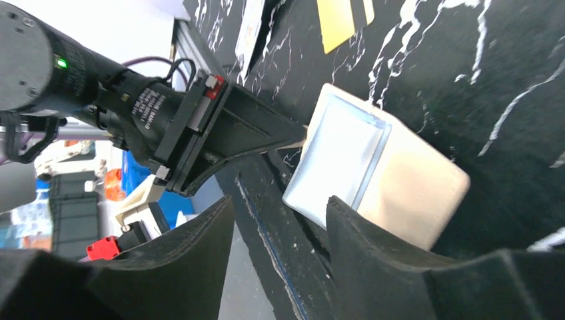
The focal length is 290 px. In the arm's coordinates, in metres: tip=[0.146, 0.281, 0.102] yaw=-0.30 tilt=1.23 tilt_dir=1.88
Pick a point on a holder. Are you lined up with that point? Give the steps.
Holder: at (386, 180)
Where the gripper would land if lowered vertically: (380, 191)
Offset right in the picture ≈ 0.005 m
Offset up in the picture ≈ 0.008 m
Picture right, in the arm's axes = (cos(yaw), sin(yaw)) = (cos(-0.30), sin(-0.30)) = (0.955, -0.296)
Picture up, in the arm's axes = (-sin(yaw), cos(yaw)) = (0.296, 0.955)
Move = offset right × picture right + offset up × picture up = 0.005 × (0.955, -0.296) + 0.008 × (0.296, 0.955) = (0.007, 0.006) m
Goal = tip + move = (0.146, 0.281) + (0.007, 0.006) = (0.153, 0.287) m
Distance to move = √(0.007² + 0.006²) = 0.009 m
Lined up (within 0.02 m)? 0.009 < 0.02, so yes
